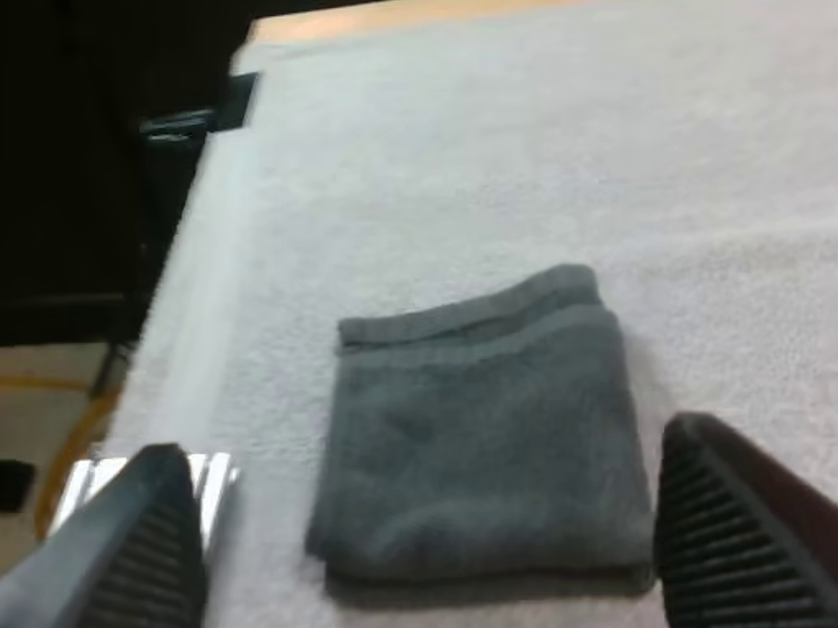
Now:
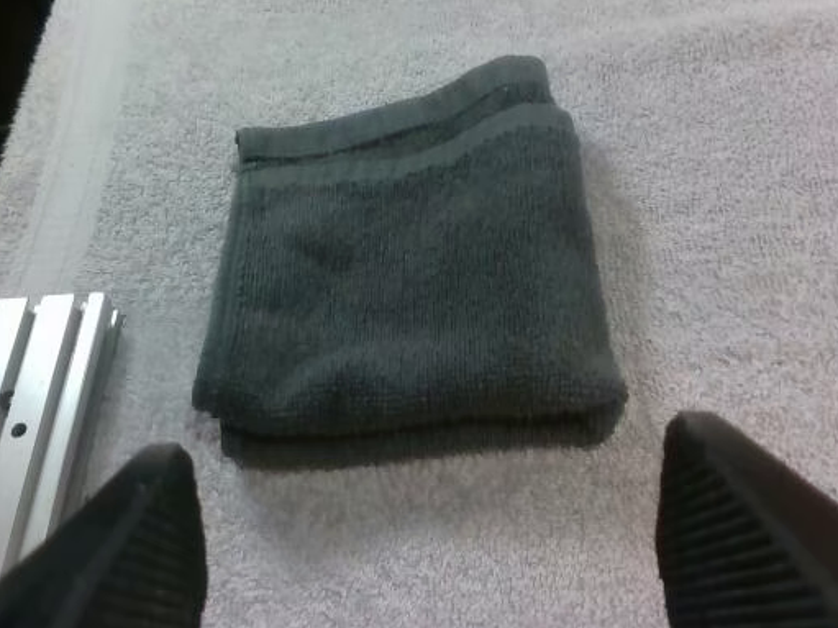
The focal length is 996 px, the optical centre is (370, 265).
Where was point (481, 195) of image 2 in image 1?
[541, 380]
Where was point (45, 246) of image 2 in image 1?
[178, 413]
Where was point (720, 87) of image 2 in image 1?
[743, 293]
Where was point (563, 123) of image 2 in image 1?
[609, 322]
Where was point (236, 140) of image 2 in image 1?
[339, 328]
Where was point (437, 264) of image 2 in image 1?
[504, 437]
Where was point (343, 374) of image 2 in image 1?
[427, 528]
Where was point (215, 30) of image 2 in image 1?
[320, 234]
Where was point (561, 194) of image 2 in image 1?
[608, 380]
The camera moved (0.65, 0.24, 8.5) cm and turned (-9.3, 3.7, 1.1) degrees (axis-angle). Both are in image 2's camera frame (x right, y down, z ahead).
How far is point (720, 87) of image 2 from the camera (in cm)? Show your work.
Match in image 1: (743, 293)
Lens distortion: small
With the camera's turn undone = (743, 293) rotated by (9.3, -3.7, -1.1) degrees = (673, 125)
Parallax in x = 673 - 720 = -47 px
Pixels from centre = 673 - 370 = 303 px
Depth = (focal length * move right - pixels from centre * move ahead) / parallax = (996 * 0.65 - 303 * 8.5) / (-47) = (647.4 - 2575.5) / (-47) = -1928.1 / (-47) = 41.0 cm
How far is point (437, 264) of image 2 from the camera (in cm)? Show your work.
Match in image 1: (504, 437)
Lens distortion: small
With the camera's turn undone = (504, 437) rotated by (9.3, -3.7, -1.1) degrees = (439, 271)
Parallax in y = 271 - 264 = 7 px, too small to triangulate
Estimated depth ≈ 35.6 cm
